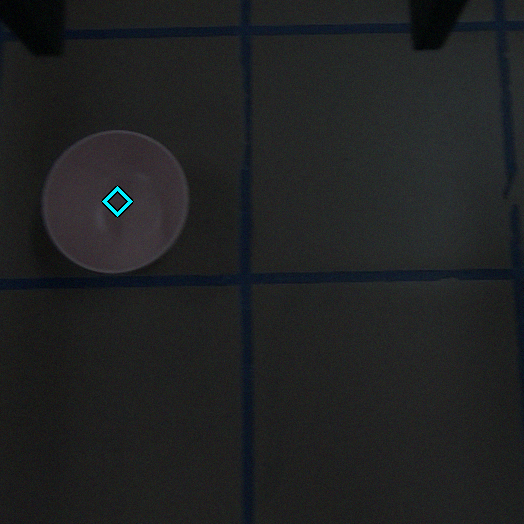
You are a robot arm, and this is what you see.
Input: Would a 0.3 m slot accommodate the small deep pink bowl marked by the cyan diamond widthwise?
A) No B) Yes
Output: B
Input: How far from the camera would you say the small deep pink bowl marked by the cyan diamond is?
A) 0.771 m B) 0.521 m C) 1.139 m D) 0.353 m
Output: B
